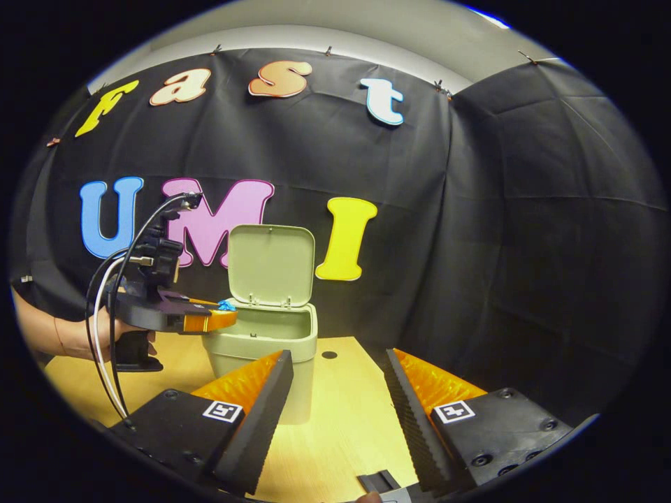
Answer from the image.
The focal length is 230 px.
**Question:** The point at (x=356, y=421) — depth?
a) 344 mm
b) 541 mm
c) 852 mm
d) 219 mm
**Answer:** a

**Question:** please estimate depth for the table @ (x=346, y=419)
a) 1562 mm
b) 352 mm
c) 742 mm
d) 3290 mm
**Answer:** b

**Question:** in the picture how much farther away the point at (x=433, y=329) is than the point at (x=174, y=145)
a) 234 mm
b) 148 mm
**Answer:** a

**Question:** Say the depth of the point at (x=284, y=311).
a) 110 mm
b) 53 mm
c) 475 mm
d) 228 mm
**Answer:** c

